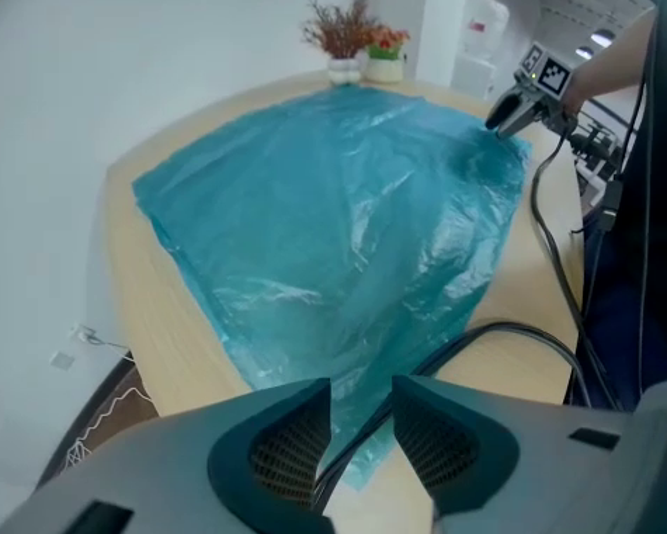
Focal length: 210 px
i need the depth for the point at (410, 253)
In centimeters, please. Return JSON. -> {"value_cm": 18.8}
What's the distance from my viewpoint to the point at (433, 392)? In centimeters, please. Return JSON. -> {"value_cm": 6.8}
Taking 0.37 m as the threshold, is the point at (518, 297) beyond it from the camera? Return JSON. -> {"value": false}
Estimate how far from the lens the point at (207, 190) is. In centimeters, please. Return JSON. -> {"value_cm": 27.4}
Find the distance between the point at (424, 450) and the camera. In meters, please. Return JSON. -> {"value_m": 0.063}
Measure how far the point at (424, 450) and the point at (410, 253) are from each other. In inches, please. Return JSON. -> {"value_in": 6.2}
